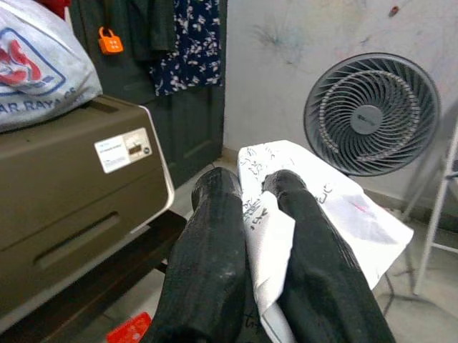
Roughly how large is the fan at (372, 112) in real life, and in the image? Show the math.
True size: about 26.8 cm
Edge pixels: (372, 53), (372, 175)
Size in pixels = 175 - 53 = 122 px
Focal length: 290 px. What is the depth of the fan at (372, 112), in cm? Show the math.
Distance = focal length * true size / size in pixels = 290 * 26.8 / 122 = 63.7 cm
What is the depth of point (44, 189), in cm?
40.5
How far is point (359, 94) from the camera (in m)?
0.626
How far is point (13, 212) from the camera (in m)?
0.378
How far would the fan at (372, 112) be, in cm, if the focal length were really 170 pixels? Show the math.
Distance = focal length * true size / size in pixels = 170 * 26.8 / 122 = 37.3 cm
